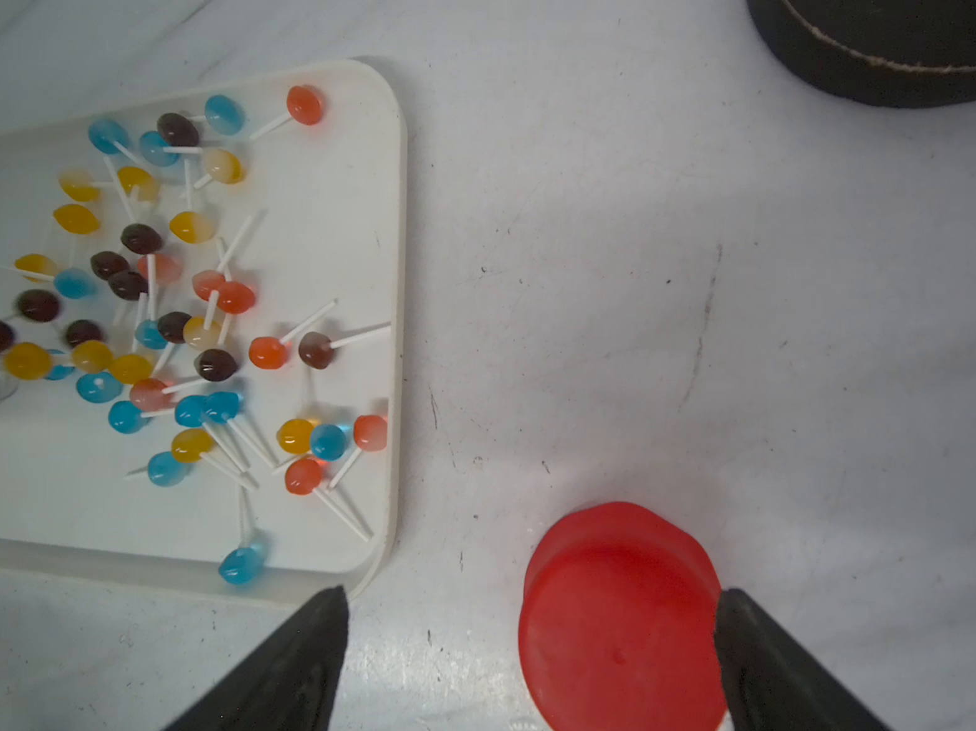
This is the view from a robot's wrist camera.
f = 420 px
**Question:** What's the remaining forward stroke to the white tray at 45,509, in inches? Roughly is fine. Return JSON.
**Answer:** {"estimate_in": 4}

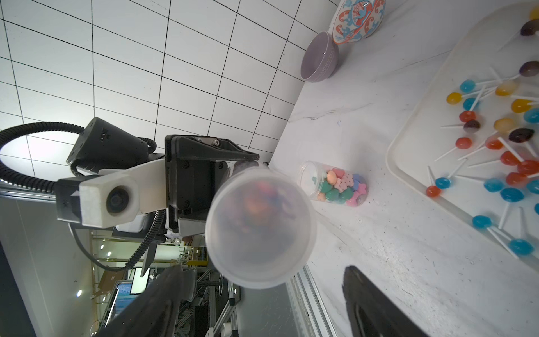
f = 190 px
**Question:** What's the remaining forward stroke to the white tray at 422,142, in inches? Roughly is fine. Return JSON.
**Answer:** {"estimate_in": 8}

